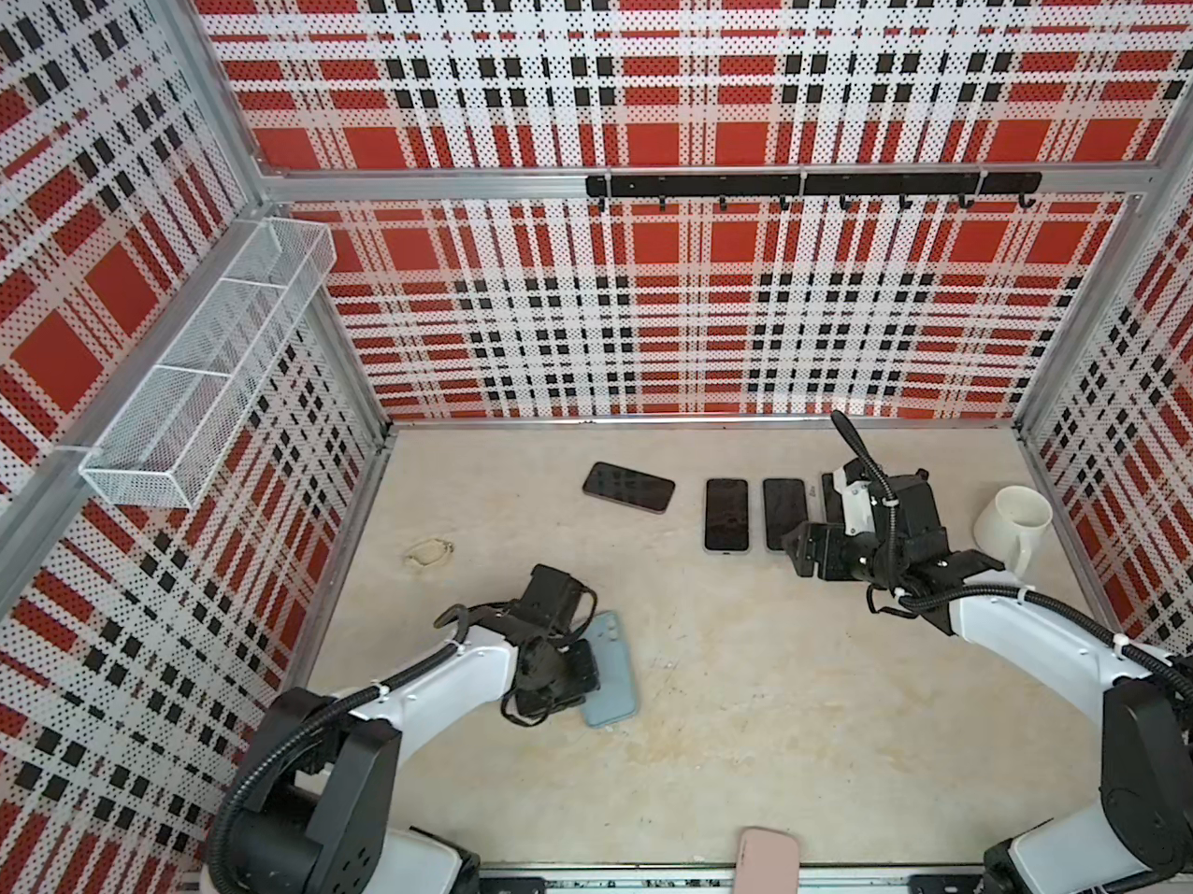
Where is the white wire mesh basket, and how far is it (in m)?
(192, 405), 0.728 m
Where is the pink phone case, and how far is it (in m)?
(766, 878), 0.759 m
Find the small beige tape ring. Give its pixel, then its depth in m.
(431, 551), 1.056 m
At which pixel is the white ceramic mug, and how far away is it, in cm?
(1011, 528), 99.1 cm
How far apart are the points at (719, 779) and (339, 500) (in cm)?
77.7
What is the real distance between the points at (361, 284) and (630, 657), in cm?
69.6
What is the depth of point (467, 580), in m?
1.027
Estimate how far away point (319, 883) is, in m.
0.419
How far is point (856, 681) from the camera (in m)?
0.938
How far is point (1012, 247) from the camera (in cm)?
101.2
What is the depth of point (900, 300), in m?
1.096
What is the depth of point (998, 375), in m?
1.197
